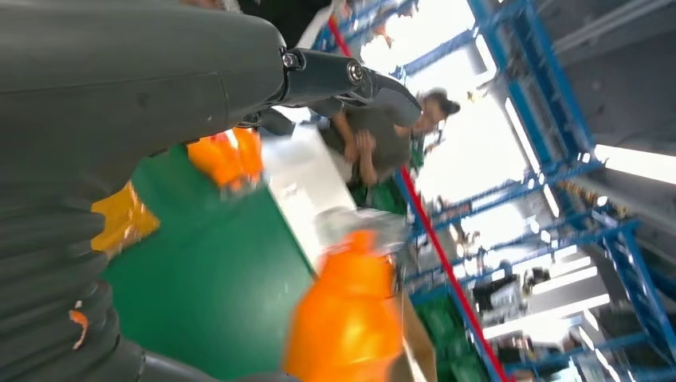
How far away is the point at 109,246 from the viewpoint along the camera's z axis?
1.181ft

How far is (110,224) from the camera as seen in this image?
0.371 m
